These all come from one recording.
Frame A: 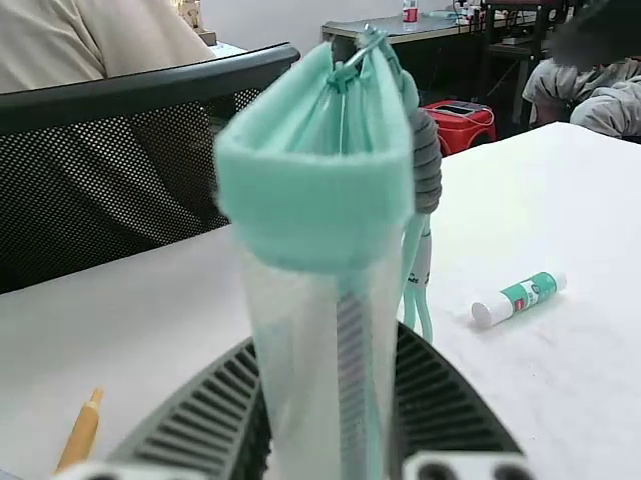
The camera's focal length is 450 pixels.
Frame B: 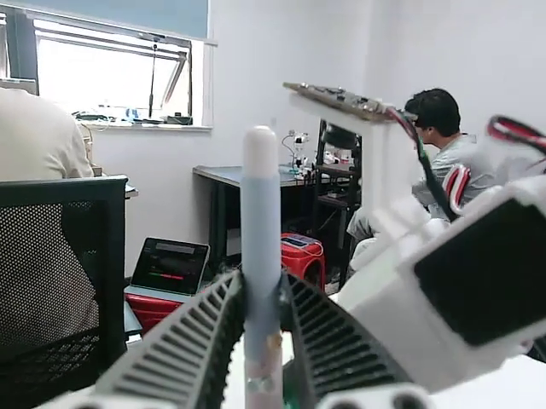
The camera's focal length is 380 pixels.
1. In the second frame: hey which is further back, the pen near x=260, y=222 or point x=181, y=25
Point x=181, y=25 is the farther one.
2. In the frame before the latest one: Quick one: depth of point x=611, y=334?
I'd estimate 299 mm.
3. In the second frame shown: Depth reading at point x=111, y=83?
That's 2439 mm.
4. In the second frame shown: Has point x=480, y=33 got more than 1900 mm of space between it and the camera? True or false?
True.
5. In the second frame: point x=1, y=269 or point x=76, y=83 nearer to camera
It's point x=1, y=269.
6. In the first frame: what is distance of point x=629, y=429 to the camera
242 mm, roughly.
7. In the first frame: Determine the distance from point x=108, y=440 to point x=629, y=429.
Approximately 287 mm.
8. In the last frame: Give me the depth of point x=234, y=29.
2701 mm, roughly.
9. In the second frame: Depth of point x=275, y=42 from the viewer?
2918 mm, roughly.
